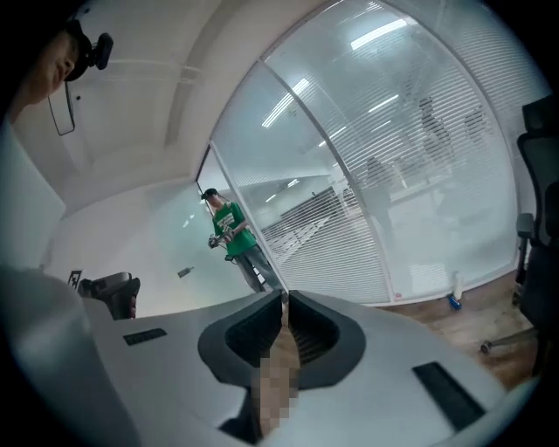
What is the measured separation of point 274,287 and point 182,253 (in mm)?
1328

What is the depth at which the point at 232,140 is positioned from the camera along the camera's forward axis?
1.096 m

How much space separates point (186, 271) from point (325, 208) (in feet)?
6.085

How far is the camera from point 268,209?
3.686 ft

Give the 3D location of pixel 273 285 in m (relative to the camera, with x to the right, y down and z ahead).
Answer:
(-0.091, 0.766, 1.503)

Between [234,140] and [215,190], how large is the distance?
0.649 meters

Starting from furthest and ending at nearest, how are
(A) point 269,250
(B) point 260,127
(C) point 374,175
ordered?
(A) point 269,250 > (B) point 260,127 > (C) point 374,175

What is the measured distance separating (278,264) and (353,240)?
79.7cm

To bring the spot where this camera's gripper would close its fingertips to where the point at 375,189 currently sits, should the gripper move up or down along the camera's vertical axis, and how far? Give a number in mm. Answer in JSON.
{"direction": "up", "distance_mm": 228}

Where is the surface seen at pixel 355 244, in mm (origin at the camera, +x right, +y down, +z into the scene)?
(479, 143, 775)

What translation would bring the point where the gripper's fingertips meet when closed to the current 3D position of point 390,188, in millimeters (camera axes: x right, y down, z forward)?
(569, -230, 445)

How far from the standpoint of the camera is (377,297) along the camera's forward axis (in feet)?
2.562

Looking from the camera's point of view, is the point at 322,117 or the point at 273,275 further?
the point at 273,275

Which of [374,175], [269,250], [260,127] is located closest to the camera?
[374,175]

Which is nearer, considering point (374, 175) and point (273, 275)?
point (374, 175)

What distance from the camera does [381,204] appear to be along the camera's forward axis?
0.610 meters

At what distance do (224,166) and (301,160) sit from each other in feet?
3.017

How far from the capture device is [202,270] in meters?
1.604

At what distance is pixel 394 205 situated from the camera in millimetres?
567

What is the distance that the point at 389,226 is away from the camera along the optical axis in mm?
617

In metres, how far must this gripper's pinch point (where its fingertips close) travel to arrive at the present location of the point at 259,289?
1.771

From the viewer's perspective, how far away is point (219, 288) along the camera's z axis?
1639 mm

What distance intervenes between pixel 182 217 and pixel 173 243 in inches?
15.40

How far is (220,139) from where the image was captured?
119.0 centimetres

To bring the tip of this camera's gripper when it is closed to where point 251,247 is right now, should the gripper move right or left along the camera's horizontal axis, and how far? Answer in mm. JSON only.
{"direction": "left", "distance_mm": 339}

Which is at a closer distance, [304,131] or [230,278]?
[304,131]

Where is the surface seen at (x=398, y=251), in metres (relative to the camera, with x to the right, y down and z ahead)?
(0.693, 0.173, 0.618)
